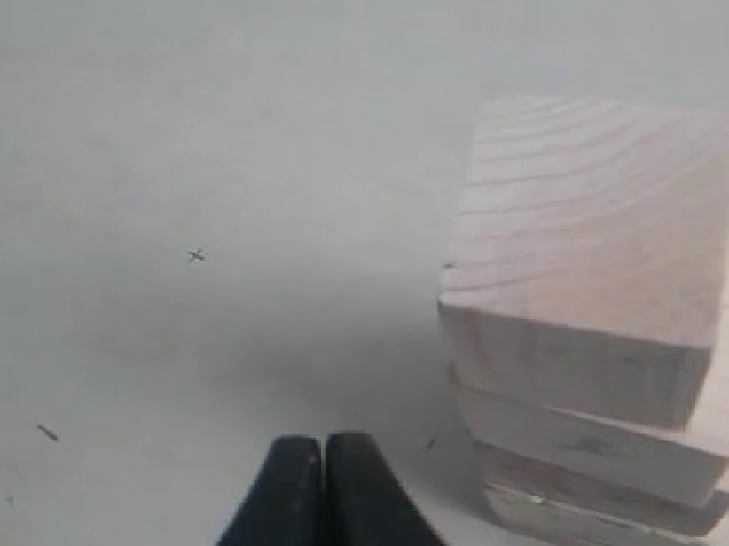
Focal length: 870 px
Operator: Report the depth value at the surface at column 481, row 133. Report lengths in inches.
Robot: 5.6 inches
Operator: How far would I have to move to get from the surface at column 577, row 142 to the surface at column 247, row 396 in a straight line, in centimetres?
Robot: 26.7 centimetres
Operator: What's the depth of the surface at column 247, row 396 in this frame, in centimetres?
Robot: 38.1 centimetres
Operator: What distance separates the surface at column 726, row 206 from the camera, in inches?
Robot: 5.0 inches
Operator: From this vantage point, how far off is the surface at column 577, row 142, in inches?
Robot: 5.4 inches
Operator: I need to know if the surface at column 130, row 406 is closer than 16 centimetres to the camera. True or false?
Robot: false
